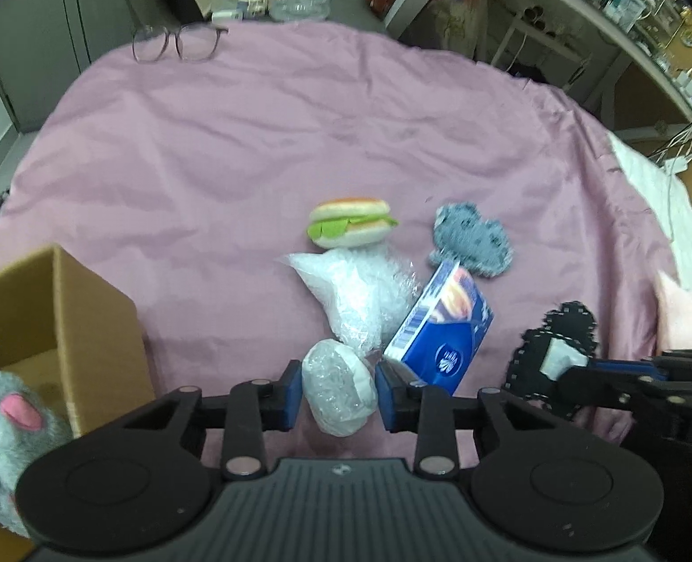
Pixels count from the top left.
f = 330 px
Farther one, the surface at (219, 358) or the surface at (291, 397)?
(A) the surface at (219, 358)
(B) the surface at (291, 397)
A
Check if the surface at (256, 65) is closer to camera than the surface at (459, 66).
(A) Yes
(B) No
A
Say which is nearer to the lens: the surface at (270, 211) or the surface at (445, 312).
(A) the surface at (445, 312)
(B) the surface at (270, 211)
A
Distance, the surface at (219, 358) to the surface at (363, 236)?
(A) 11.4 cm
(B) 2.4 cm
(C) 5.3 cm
A
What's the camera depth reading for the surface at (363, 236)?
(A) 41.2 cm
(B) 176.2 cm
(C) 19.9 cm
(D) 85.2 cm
C
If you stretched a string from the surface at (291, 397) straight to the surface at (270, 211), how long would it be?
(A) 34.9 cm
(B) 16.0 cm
B
